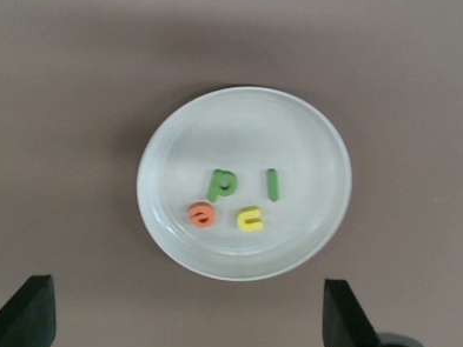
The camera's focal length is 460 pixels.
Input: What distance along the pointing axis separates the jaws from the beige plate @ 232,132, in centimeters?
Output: 27.0 cm
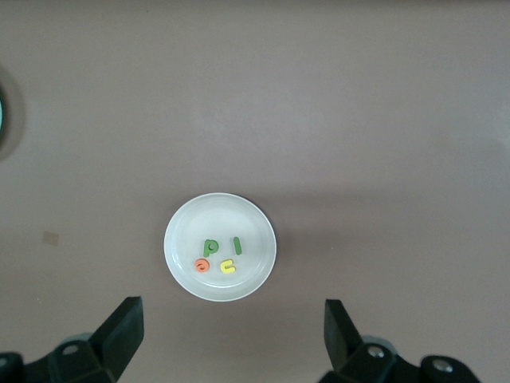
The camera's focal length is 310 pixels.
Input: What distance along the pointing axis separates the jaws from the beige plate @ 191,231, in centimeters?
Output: 39.5 cm
